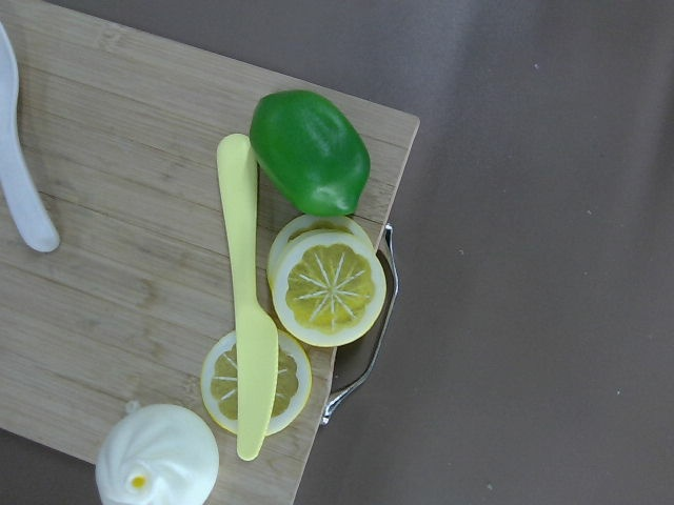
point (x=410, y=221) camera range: 11.0 inches
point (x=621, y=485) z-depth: 10.4 inches
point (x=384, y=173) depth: 10.7 inches
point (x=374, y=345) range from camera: 10.8 inches
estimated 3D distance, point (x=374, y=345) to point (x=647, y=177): 7.2 inches
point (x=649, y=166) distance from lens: 11.0 inches
